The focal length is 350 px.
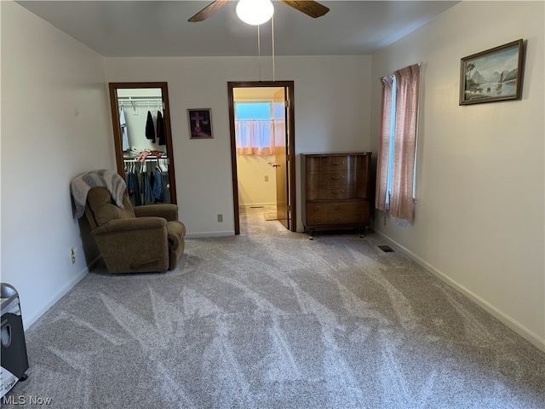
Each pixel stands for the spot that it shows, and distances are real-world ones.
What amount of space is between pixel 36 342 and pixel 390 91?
388cm

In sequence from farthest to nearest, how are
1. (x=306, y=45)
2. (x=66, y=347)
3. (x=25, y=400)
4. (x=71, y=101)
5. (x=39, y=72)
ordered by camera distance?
(x=306, y=45) → (x=71, y=101) → (x=39, y=72) → (x=66, y=347) → (x=25, y=400)

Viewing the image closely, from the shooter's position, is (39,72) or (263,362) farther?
(39,72)

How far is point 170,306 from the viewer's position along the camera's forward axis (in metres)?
2.79

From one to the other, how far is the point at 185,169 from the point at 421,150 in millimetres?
2824

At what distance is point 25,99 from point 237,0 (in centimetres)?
170

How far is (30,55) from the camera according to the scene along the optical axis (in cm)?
265

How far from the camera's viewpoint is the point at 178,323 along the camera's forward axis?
253 centimetres

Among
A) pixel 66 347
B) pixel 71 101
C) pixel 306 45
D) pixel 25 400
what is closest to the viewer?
pixel 25 400

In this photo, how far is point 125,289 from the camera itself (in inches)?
124

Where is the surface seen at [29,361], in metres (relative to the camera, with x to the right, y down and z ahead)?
(-1.45, 0.94, 2.10)

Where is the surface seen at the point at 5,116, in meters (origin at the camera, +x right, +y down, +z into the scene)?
(-1.76, -0.58, 2.32)

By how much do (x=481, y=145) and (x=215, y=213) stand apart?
10.5 feet

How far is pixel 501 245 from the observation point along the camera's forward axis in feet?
7.97

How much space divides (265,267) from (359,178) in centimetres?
171

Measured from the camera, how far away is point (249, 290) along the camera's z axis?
10.0 feet

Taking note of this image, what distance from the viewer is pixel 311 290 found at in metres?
3.00

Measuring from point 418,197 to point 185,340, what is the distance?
2521mm

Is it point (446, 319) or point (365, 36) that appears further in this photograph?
point (365, 36)

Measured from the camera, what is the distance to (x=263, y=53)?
427 cm

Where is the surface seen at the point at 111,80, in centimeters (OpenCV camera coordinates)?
(-195, -151, 428)

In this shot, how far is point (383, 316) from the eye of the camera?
100 inches

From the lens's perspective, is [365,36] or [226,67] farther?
[226,67]
